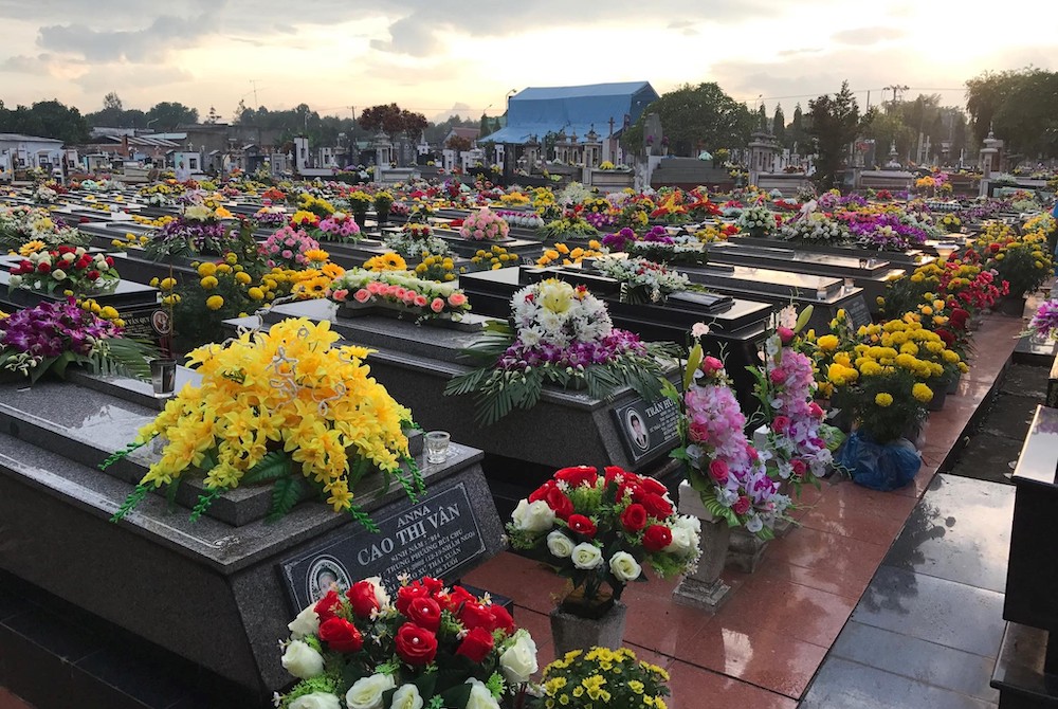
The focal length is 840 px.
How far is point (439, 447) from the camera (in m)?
3.84
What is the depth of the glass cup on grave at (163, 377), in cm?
430.1
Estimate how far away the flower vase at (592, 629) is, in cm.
313.5
